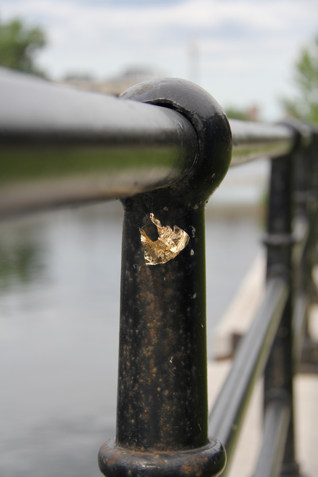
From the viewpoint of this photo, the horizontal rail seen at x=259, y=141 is 172 cm away.
